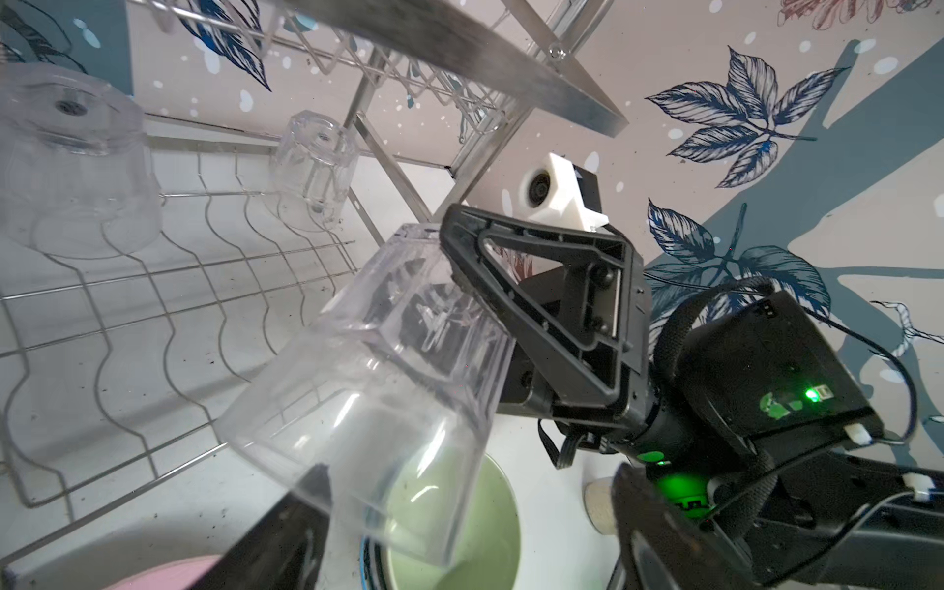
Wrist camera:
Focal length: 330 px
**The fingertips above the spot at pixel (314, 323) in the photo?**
no

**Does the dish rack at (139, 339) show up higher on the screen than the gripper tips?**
yes

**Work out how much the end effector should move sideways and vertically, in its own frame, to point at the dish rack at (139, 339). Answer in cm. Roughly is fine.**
27 centimetres left and 7 centimetres down

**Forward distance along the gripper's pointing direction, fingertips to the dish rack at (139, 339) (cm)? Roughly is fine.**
17 centimetres

